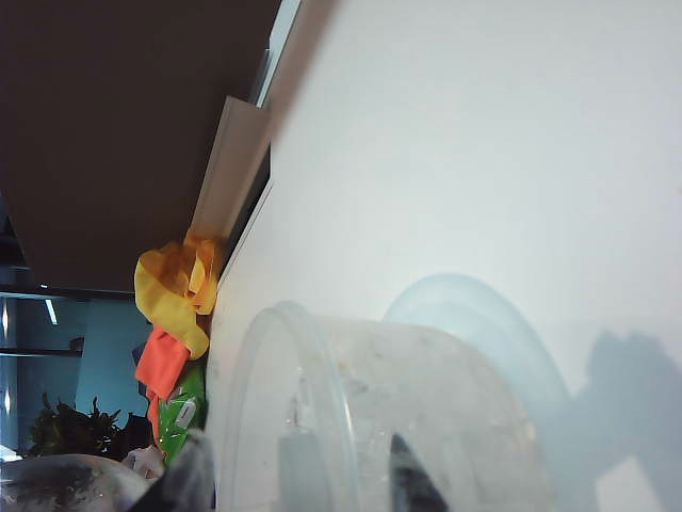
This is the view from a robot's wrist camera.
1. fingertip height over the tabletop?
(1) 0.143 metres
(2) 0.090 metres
(2) 0.090 metres
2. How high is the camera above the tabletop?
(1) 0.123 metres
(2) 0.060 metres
(1) 0.123 metres
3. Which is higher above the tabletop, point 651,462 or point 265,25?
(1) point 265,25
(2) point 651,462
(1) point 265,25
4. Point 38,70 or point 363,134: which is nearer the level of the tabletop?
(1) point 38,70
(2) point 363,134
(2) point 363,134
